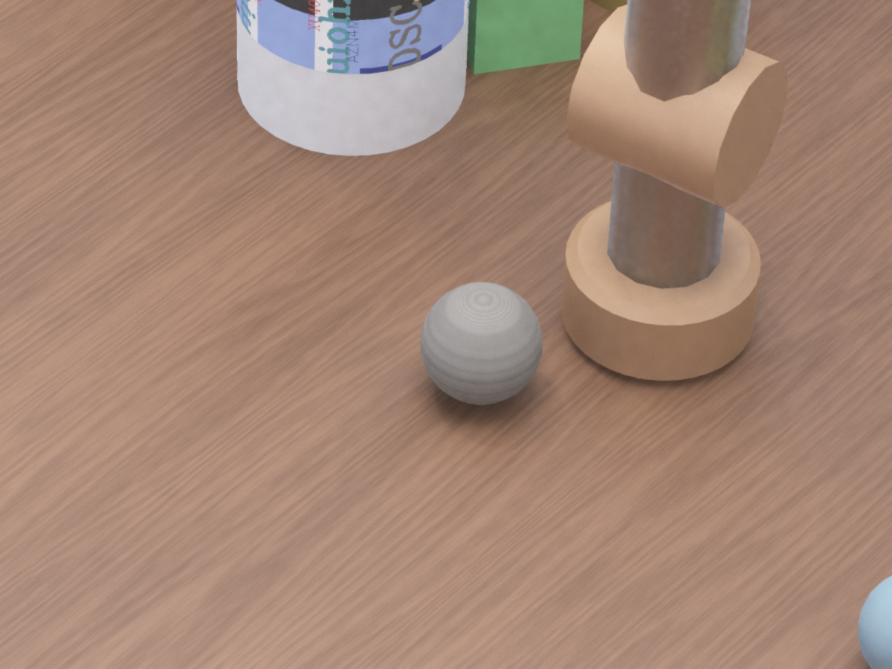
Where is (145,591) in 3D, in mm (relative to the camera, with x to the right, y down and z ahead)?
(-100, 86, 1250)

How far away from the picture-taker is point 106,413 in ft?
4.298

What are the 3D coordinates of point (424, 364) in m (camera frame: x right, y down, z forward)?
(-0.007, 0.011, 1.307)

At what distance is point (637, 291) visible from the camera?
51.65 inches

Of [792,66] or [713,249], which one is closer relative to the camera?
[713,249]

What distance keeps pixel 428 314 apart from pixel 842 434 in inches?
5.96

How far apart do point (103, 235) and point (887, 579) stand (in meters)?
0.333

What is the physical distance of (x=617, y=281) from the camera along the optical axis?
131.5cm

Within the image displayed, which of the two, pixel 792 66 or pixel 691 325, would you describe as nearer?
pixel 691 325

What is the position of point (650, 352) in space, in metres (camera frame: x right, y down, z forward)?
(0.072, 0.006, 1.315)

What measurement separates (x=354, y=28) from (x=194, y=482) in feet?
0.624

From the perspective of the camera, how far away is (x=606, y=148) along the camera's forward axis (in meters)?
1.276

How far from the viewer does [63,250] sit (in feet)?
4.495

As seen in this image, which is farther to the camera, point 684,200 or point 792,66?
point 792,66

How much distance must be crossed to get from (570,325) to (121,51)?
23.3 cm

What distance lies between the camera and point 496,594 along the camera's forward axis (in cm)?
125.4

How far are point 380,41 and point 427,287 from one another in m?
0.093

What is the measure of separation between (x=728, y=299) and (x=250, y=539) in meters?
0.189

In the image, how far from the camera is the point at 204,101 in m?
1.433

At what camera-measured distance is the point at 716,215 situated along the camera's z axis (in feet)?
4.263

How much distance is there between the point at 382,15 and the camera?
1.368 metres
